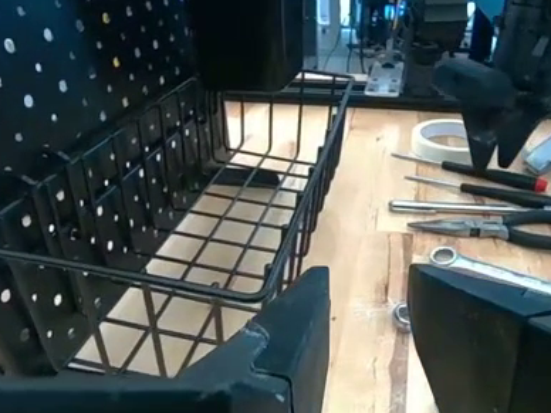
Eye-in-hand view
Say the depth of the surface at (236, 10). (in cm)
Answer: 31.5
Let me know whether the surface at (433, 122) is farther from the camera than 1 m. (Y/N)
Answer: N
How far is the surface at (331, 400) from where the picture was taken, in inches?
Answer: 10.3
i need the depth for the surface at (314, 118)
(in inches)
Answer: 25.4
